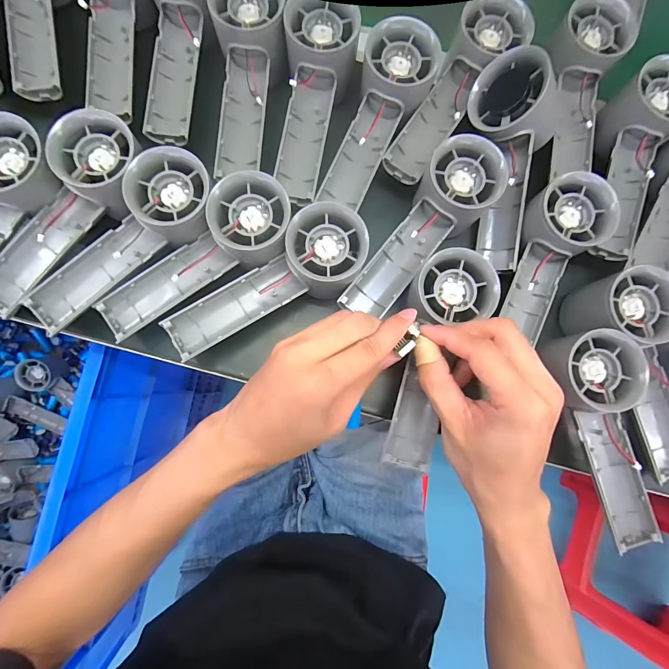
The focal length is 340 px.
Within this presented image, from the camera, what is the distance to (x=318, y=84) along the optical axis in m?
0.281

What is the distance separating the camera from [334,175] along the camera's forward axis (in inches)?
10.97

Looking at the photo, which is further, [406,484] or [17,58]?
[406,484]

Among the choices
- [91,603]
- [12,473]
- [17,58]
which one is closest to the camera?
[91,603]

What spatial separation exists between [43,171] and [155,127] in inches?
3.36

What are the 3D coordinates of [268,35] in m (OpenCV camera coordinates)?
(-0.051, -0.230, 0.271)

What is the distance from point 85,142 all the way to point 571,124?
38.8 cm

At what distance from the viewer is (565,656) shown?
0.237 meters

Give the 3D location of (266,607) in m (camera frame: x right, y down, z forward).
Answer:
(-0.060, 0.242, 0.297)

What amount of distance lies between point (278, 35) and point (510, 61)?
0.177 metres

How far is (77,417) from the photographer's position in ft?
1.175

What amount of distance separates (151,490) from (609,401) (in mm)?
328

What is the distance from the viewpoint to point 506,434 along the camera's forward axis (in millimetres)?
189

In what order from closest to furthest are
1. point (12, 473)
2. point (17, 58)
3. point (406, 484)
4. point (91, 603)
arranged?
1. point (91, 603)
2. point (17, 58)
3. point (406, 484)
4. point (12, 473)

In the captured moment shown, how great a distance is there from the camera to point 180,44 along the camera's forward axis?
0.944 ft

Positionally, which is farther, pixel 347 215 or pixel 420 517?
pixel 420 517

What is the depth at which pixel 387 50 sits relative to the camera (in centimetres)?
27.3

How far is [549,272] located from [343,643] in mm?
352

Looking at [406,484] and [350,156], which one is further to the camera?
[406,484]

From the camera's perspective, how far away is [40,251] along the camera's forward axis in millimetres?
268

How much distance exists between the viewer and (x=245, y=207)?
0.829 feet

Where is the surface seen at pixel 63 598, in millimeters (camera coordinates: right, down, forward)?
(-187, 183, 233)

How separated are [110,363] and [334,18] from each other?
414 millimetres
